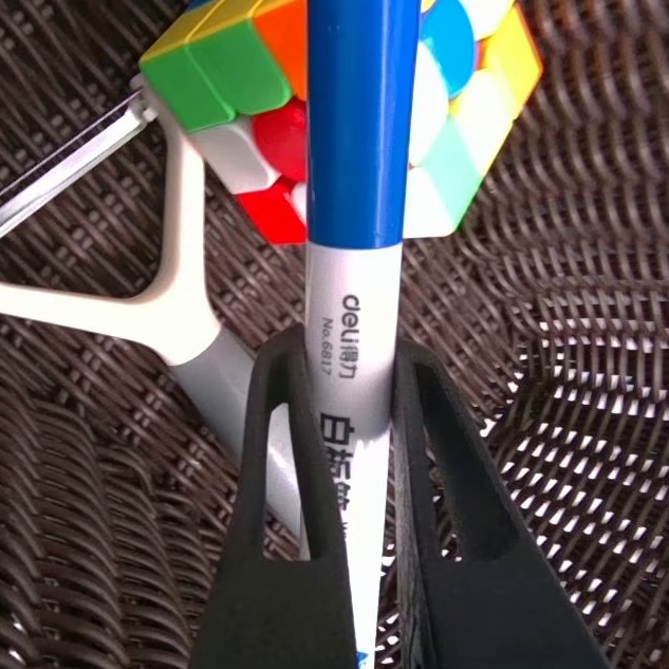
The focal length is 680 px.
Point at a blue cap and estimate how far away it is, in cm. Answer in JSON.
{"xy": [361, 17], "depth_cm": 8.6}
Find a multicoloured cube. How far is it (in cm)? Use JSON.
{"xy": [225, 62], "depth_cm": 13.8}
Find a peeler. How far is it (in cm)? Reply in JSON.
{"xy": [164, 318], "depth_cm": 16.4}
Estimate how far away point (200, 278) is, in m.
0.169
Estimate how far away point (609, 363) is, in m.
0.242
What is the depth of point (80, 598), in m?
0.117
